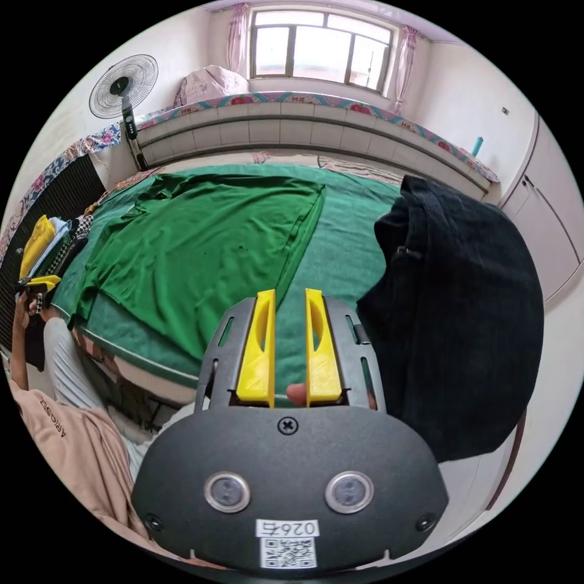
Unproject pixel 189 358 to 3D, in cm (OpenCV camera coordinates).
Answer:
(-21.6, 12.8, 30.0)

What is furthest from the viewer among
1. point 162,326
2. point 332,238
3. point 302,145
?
point 302,145

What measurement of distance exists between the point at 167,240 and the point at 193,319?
1.059 feet

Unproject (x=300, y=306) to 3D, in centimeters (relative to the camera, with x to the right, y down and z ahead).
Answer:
(1.3, 2.3, 37.0)

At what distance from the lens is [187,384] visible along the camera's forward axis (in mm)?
278

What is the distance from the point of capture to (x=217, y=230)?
47.6 centimetres

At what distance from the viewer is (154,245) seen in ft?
1.47

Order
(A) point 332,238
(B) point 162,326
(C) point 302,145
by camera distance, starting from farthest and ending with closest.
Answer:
1. (C) point 302,145
2. (A) point 332,238
3. (B) point 162,326

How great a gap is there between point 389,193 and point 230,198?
776 millimetres

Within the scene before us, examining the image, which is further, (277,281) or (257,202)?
(257,202)

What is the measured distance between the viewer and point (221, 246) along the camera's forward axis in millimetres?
446

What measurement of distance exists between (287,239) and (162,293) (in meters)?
0.37

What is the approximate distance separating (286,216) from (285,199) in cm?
10.6

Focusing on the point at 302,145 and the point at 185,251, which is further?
the point at 302,145

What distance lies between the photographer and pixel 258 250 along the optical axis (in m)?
0.44

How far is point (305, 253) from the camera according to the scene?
1.469ft

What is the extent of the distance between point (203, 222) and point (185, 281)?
0.24m

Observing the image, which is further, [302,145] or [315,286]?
[302,145]

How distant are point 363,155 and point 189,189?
1.81 metres

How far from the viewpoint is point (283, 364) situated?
1.015 ft

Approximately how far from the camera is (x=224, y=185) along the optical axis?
0.60 m

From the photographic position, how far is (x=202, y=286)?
0.38 metres

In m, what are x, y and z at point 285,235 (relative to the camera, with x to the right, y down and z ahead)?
(-0.026, -0.171, 0.465)
